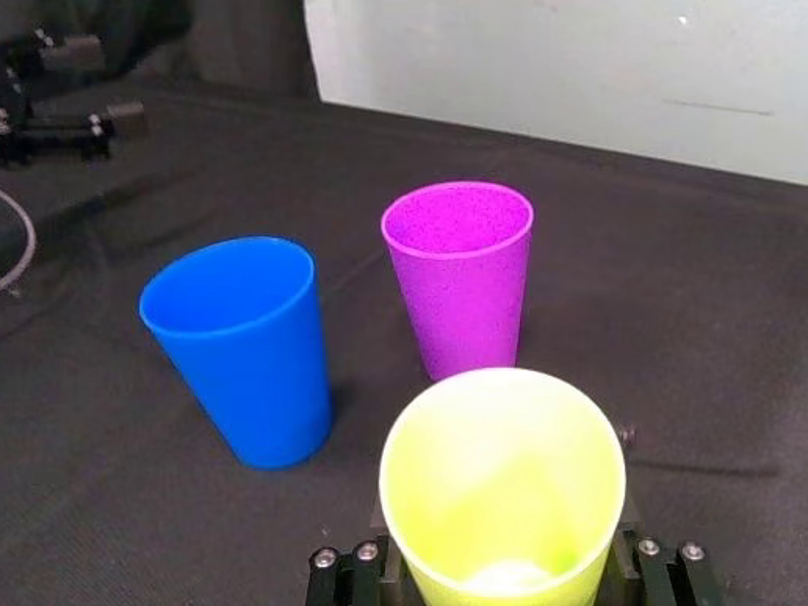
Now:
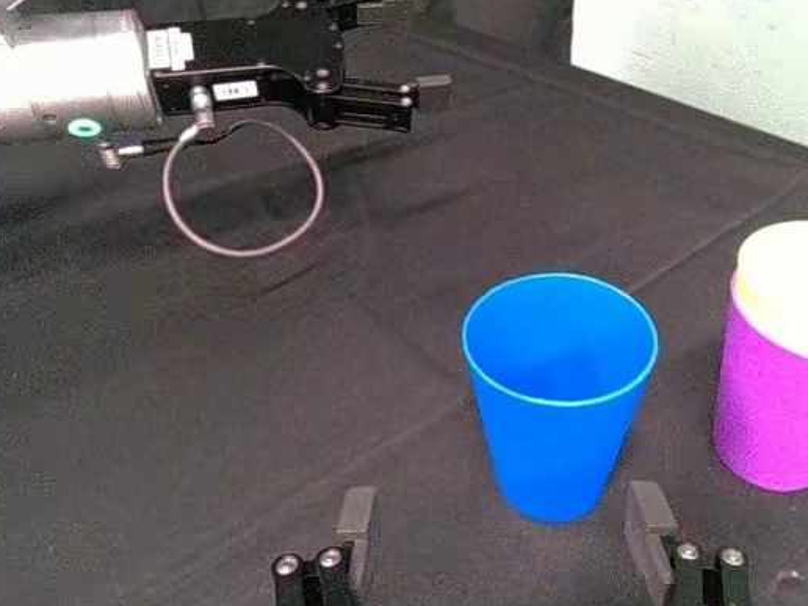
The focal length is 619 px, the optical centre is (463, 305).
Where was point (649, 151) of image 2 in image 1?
[377, 157]
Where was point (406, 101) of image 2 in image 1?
[97, 129]
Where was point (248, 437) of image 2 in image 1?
out of view
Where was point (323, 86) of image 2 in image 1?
[3, 126]
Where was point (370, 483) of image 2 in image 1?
[107, 483]
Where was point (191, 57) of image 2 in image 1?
out of view
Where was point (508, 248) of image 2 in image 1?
hidden
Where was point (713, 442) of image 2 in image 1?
[426, 369]
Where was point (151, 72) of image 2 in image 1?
out of view
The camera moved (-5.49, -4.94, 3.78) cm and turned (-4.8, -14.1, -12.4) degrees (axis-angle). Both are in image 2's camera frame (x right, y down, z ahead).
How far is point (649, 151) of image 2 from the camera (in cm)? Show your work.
Match in image 1: (377, 157)
Lens distortion: small
Without the rotation = (377, 157) rotated by (4.8, 14.1, 12.4) degrees = (569, 102)
Shift in x = 569 - 649 = -80 px
Pixels from centre = 569 - 463 = 106 px
Depth = (focal length * move right - pixels from centre * move ahead) / shift = (619 * (-5.49) - 106 * 3.78) / (-80) = (-3398.31 - 400.68) / (-80) = -3798.99 / (-80) = 47.5 cm
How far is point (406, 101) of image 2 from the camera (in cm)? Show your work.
Match in image 1: (97, 129)
Lens distortion: small
Without the rotation = (97, 129) rotated by (4.8, 14.1, 12.4) degrees = (318, 37)
Shift in x = 318 - 406 = -88 px
Pixels from centre = 318 - 463 = -145 px
Depth = (focal length * move right - pixels from centre * move ahead) / shift = (619 * (-5.49) - (-145) * 3.78) / (-88) = (-3398.31 - (-548.1)) / (-88) = -2850.21 / (-88) = 32.4 cm
